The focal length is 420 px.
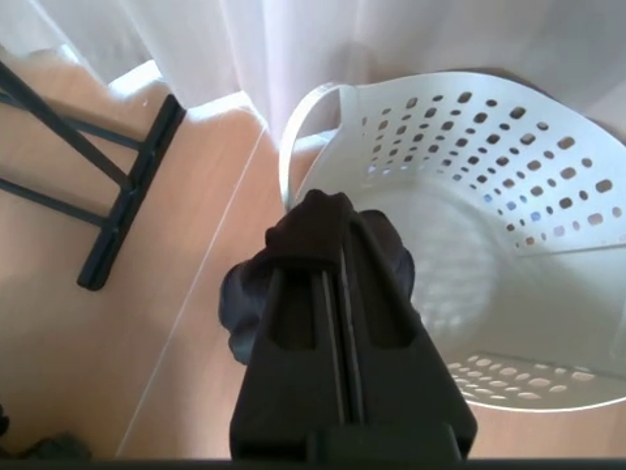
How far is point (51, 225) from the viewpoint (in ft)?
2.571

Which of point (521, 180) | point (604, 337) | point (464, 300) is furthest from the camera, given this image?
point (464, 300)

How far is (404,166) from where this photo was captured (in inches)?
29.12

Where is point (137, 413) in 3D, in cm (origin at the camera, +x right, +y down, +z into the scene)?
(-29.8, 30.3, 71.1)

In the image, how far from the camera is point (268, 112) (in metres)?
0.748

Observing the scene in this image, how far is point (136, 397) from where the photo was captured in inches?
28.22

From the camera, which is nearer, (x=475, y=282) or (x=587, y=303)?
(x=587, y=303)

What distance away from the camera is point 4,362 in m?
0.722

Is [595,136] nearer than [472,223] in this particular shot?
Yes

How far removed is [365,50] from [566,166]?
0.309m

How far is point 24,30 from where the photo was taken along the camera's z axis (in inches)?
30.82

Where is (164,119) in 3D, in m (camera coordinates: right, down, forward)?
(-0.288, -0.226, 0.818)

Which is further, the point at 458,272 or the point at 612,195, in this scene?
the point at 458,272

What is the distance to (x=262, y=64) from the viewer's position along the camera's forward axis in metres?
0.604

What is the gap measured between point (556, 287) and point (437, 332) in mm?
199

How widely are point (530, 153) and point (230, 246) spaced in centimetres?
51.1

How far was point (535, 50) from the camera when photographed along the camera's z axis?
0.465 metres

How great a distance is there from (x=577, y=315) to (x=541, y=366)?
93mm

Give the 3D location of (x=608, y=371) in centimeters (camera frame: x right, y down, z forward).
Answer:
(32.0, 14.8, 47.3)

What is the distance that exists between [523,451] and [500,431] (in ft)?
0.154

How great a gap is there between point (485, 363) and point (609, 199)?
275 millimetres

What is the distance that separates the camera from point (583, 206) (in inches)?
23.27

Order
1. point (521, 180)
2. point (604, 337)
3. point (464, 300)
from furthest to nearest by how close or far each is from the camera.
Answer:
point (464, 300)
point (521, 180)
point (604, 337)
